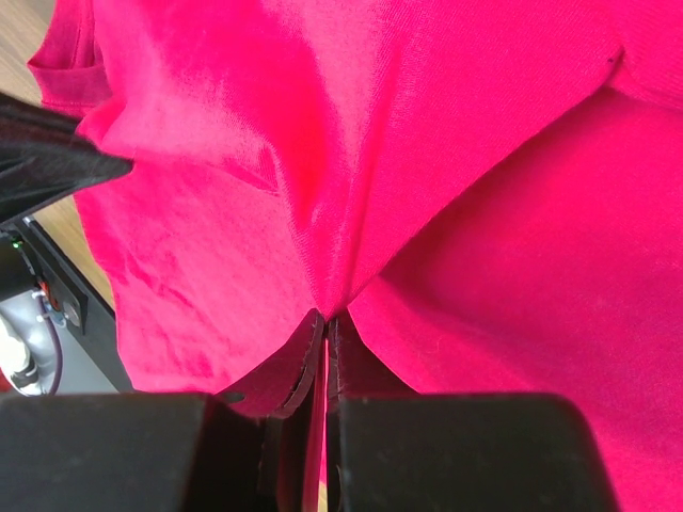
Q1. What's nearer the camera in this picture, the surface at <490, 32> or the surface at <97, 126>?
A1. the surface at <490, 32>

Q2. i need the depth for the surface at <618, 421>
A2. 12.7 cm

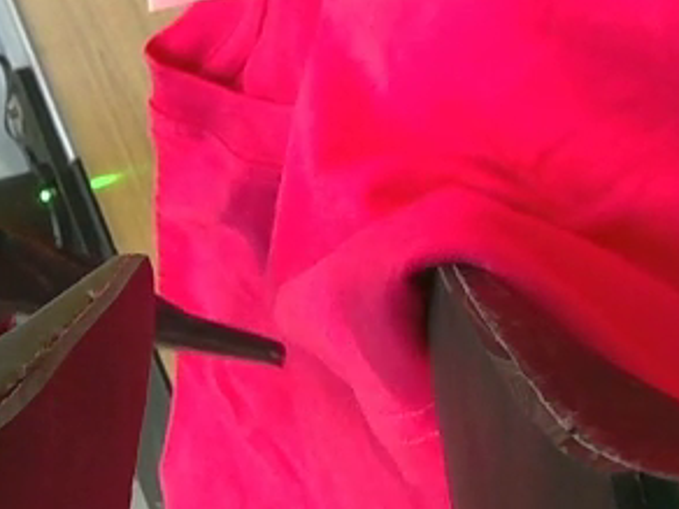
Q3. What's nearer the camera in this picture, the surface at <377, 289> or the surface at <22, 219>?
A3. the surface at <377, 289>

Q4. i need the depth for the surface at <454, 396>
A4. 11.9 cm

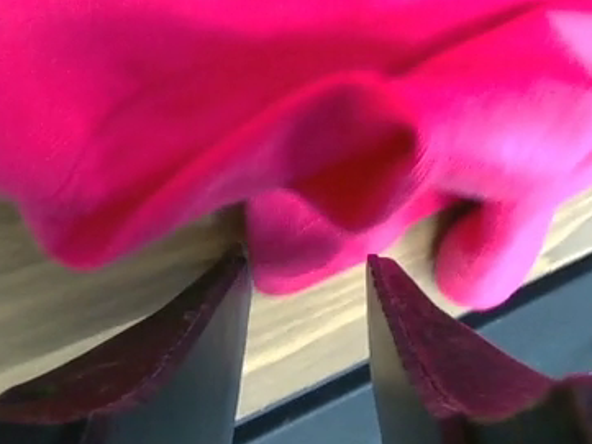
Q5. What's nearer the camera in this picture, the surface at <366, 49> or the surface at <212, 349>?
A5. the surface at <212, 349>

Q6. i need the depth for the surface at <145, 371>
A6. 8.1 cm

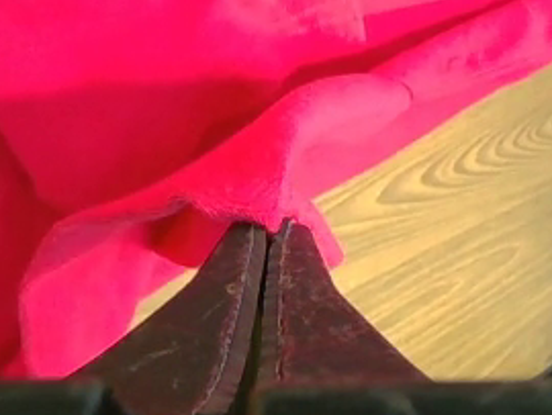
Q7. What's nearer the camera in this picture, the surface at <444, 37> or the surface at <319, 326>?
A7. the surface at <319, 326>

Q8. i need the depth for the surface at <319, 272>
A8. 11.4 cm

